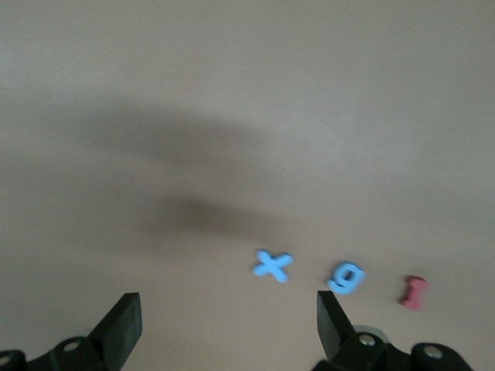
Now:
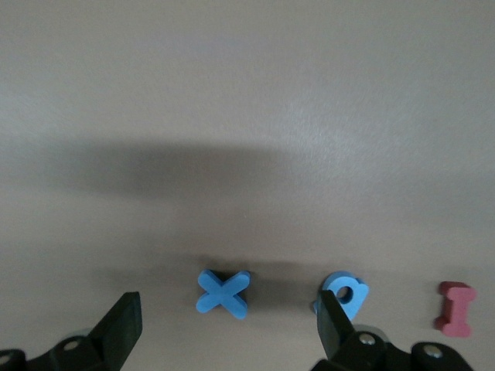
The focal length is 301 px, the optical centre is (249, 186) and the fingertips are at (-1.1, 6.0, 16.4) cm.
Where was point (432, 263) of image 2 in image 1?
[404, 261]
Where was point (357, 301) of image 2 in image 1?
[356, 281]
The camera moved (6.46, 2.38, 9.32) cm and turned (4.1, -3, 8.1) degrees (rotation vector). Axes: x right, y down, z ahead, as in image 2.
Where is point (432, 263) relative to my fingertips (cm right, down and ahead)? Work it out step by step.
Same point in image 1: (404, 261)
Lens distortion: small
Corrected for the turn = (404, 261) rotated by (-4.1, 3, -8.1) degrees = (439, 262)
Parallax in x = 439 - 432 = 7 px, too small to triangulate
Estimated depth ≈ 19.1 cm
Right of the camera ≈ 11.8 cm
Down from the camera ≈ 4.9 cm
Offset = (right, down, depth) - fingertips = (11.8, 4.9, 19.1) - (-1.1, 6.0, 16.4) = (12.9, -1.1, 2.7) cm
Between the fingers? no
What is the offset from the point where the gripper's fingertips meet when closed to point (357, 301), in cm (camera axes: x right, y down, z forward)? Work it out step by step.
Same point in image 1: (356, 281)
Lens distortion: small
Corrected for the turn = (356, 281) rotated by (-4.1, 3, -8.1) degrees = (391, 289)
Parallax in x = 391 - 357 = 34 px
Pixels from centre = 391 - 249 = 142 px
Depth = (focal length * move right - pixels from centre * move ahead) / parallax = (301 * 6.46 - 142 * 9.32) / 34 = (1944.46 - 1323.44) / 34 = 621.02 / 34 = 18.3 cm
Right of the camera = (x - centre x) * depth / focal length = (357 - 249) * 18.3 / 301 = 6.6 cm
Down from the camera = (y - centre y) * depth / focal length = (301 - 186) * 18.3 / 301 = 7.0 cm
Offset = (right, down, depth) - fingertips = (6.6, 7.0, 18.3) - (-1.1, 6.0, 16.4) = (7.7, 1.0, 1.9) cm
Between the fingers? no
